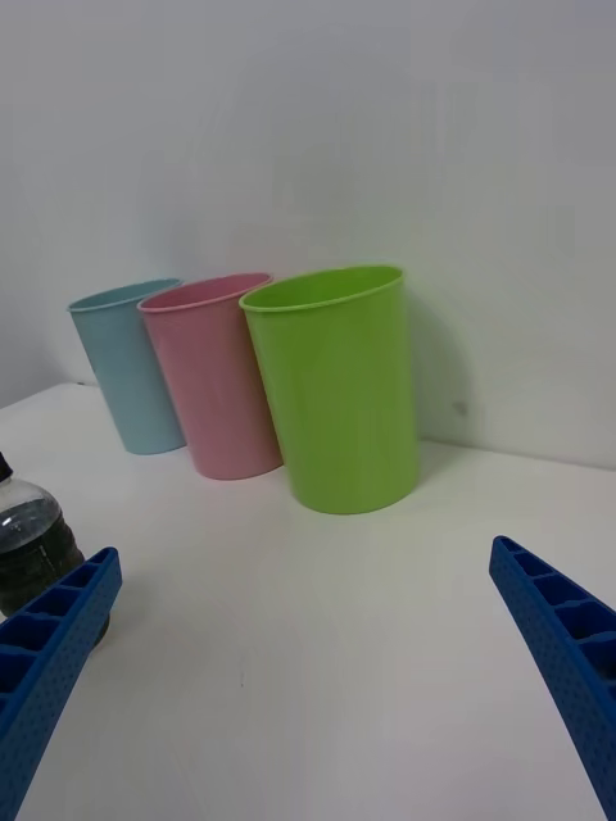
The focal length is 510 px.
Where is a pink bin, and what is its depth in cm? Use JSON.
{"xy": [205, 354], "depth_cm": 54.9}
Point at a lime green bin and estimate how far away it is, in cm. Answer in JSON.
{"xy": [336, 368], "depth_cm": 44.9}
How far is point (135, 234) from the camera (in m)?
0.785
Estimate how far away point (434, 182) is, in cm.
48.4
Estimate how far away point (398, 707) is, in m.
0.322
